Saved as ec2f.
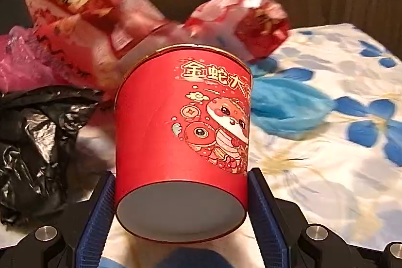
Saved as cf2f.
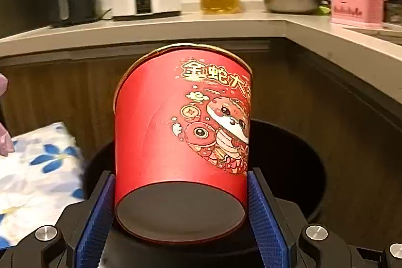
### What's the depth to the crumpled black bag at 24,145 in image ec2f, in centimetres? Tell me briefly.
The depth is 15.0 cm.

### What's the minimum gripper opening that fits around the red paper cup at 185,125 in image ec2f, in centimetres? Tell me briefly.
Close to 5.5 cm.

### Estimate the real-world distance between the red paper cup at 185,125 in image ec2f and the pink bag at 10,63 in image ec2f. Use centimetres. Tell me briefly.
Looks like 16.6 cm.

